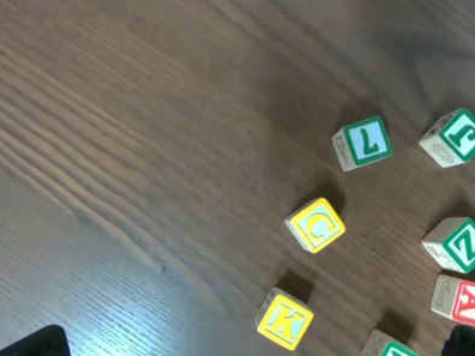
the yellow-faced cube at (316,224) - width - 1.3 in
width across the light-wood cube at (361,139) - 1.5 in
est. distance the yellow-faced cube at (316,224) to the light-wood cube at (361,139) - 2.7 in
